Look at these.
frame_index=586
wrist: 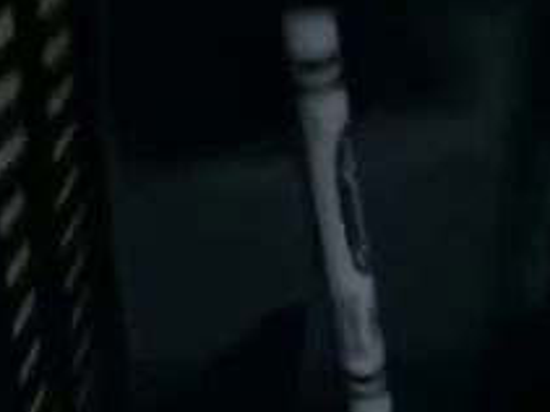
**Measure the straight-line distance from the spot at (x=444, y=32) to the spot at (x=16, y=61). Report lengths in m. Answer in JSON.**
{"value_m": 0.071}

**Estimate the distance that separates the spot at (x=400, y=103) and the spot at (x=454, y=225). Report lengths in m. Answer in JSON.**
{"value_m": 0.027}

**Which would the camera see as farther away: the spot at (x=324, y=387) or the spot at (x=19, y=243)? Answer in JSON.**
{"value": "spot at (x=324, y=387)"}

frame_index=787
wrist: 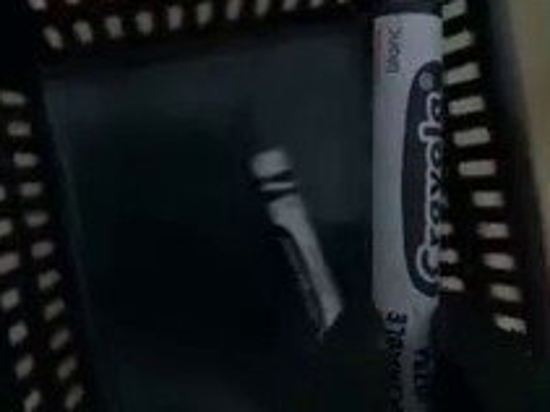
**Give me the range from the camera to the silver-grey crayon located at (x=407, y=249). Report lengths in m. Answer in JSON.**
{"value_m": 0.107}

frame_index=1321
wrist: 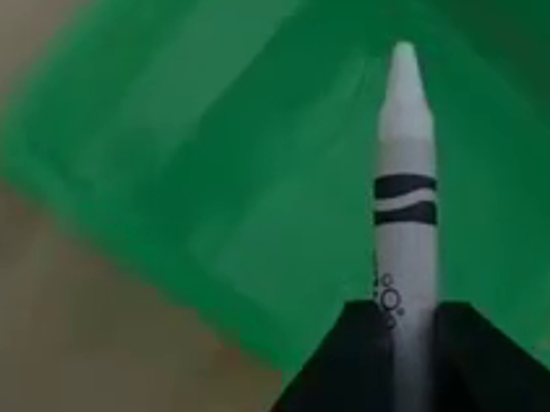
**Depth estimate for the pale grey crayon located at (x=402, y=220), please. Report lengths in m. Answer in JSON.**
{"value_m": 0.107}

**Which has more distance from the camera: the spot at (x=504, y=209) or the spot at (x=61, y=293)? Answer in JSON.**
{"value": "spot at (x=504, y=209)"}

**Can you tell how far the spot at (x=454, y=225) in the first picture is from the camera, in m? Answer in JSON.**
{"value_m": 0.155}

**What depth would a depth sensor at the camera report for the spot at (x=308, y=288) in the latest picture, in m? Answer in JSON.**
{"value_m": 0.197}

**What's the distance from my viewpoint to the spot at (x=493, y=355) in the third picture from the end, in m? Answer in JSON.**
{"value_m": 0.167}

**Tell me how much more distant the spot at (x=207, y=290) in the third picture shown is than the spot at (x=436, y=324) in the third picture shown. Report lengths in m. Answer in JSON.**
{"value_m": 0.034}

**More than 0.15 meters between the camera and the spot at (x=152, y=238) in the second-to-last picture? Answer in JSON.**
{"value": true}

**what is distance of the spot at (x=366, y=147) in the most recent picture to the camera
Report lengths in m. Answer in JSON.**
{"value_m": 0.204}

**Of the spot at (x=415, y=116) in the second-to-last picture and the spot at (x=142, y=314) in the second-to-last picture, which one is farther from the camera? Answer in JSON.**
{"value": "spot at (x=142, y=314) in the second-to-last picture"}

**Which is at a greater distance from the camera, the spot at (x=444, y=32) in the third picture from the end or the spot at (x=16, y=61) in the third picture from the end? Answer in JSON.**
{"value": "spot at (x=444, y=32) in the third picture from the end"}

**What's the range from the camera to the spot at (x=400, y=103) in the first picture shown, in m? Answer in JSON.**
{"value_m": 0.144}

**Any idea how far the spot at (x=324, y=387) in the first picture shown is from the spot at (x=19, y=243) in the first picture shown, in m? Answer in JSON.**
{"value_m": 0.078}

